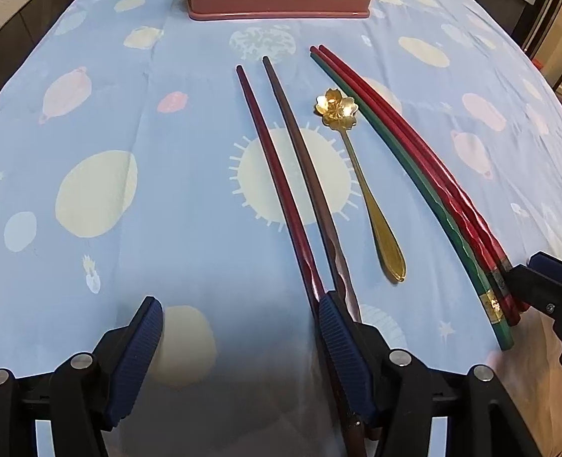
[request] I need to know: is the gold flower spoon at 364,188 over 40 cm from the camera?
[reply] No
[request] From the camera's viewpoint, is the blue patterned tablecloth at 89,145 closer in than the point at 210,365?
[reply] No
[request] Estimate the distance that separates the gold flower spoon at 364,188 and the point at 174,321. (in centimeters)
[reply] About 11.6 cm
[request] Estimate depth: the point at 201,446. (in centimeters)
[reply] About 10.1 cm
[request] Tell me the distance between the camera and the point at 282,145. (in centimeters)
[reply] About 16.6 cm
